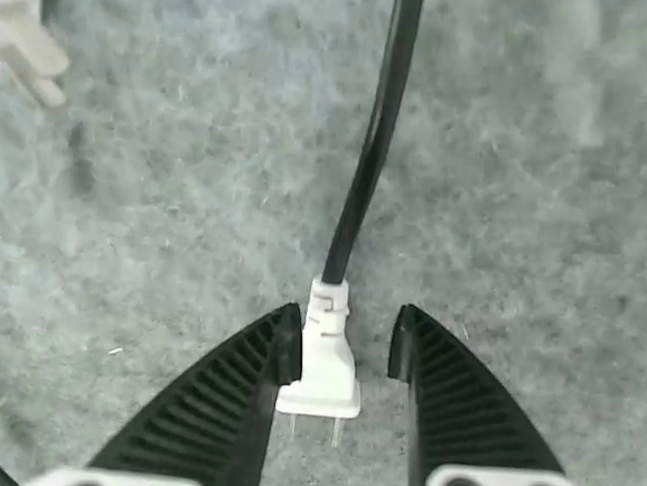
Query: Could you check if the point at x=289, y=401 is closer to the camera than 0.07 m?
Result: no
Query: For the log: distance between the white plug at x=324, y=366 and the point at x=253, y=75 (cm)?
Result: 7.7 cm
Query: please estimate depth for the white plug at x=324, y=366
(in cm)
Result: Close to 13.8 cm.
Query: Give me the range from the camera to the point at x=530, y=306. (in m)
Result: Somewhere near 0.137 m.
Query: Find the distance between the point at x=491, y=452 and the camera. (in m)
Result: Around 0.083 m.
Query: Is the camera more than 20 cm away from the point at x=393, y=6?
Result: no
